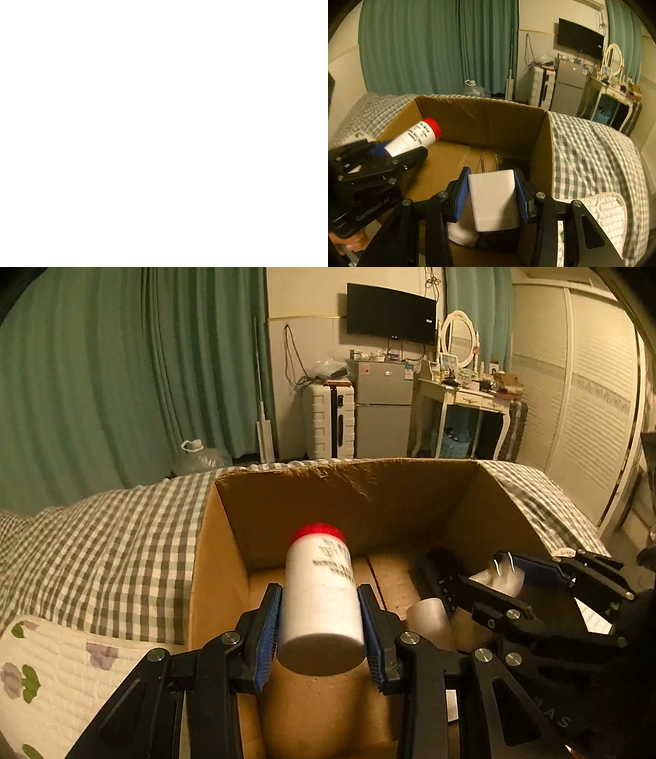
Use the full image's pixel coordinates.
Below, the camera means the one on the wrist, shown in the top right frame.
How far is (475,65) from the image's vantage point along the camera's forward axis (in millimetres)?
1809

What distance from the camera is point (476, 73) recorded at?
189.9 centimetres

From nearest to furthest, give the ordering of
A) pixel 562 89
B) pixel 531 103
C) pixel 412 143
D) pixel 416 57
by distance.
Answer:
1. pixel 412 143
2. pixel 416 57
3. pixel 562 89
4. pixel 531 103

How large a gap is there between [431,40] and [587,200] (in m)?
1.731

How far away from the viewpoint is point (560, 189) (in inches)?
6.83

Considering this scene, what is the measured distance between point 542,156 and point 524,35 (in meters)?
1.890

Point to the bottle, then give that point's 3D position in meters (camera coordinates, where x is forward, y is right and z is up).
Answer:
(414,138), at (0.124, -0.087, 0.000)

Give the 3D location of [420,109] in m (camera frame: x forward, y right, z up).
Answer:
(0.194, -0.125, 0.049)

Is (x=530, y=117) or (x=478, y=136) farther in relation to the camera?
(x=478, y=136)

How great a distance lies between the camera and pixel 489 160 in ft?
0.714

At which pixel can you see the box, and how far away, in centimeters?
(541, 156), 14.2 centimeters

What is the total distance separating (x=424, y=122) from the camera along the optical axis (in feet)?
0.474

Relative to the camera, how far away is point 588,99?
55.37 inches

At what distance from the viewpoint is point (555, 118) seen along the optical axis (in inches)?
12.38

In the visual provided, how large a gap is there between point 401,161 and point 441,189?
10.8 cm

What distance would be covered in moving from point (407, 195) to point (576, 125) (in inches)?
16.71

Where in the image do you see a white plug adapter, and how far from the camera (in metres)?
(494, 201), 0.093 metres

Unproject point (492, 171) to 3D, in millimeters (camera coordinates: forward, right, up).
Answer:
(204, 1, -54)

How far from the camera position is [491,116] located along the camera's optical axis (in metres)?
0.175

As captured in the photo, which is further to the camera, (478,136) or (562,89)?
(562,89)
